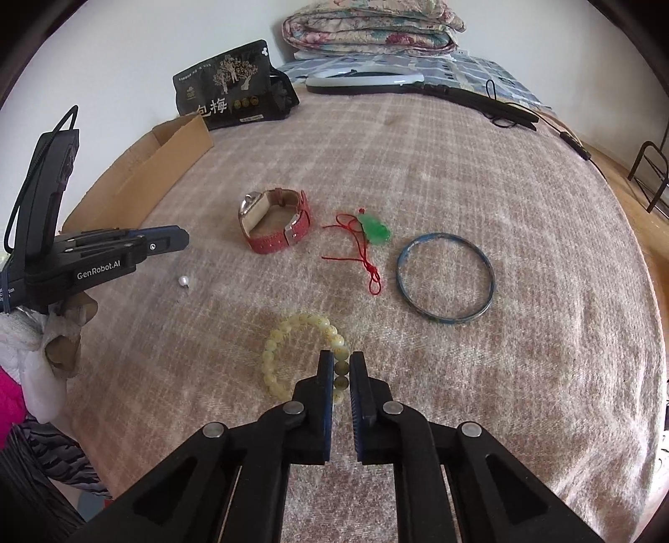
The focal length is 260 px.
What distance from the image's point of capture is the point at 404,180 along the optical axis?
0.216 m

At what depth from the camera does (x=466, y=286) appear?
15.7 cm

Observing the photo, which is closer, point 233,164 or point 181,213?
point 181,213

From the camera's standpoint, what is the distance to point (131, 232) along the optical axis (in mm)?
164

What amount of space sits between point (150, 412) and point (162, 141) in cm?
47.1

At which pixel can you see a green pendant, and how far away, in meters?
(374, 228), 0.187 meters

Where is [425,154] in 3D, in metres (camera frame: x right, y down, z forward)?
(0.095, -0.145, 0.236)

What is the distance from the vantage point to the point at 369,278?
6.65 inches

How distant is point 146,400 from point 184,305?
8.5cm

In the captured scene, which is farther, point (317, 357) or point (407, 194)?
point (407, 194)

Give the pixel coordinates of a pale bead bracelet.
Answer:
(293,330)

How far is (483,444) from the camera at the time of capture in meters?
0.053

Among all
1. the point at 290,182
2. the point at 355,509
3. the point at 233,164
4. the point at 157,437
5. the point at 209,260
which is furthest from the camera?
the point at 233,164

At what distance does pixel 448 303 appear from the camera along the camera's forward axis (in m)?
0.153

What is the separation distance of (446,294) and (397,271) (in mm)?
36

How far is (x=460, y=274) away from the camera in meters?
0.162

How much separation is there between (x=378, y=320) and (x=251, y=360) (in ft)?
0.275

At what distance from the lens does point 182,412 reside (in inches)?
5.48

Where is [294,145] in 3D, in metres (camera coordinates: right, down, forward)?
(-0.052, -0.178, 0.278)

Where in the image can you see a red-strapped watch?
(276, 226)

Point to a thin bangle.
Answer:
[445,278]
